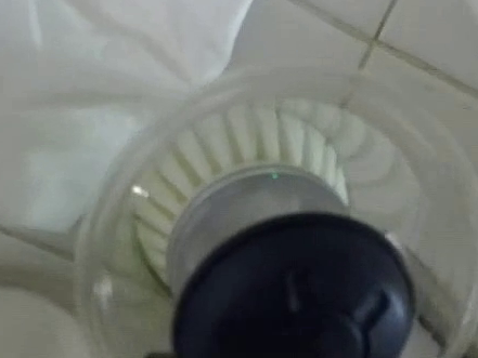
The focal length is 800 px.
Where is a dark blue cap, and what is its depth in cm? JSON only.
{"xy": [296, 301], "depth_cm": 16.6}
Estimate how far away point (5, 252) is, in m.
0.278
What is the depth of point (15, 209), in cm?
24.9
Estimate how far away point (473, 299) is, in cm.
30.5
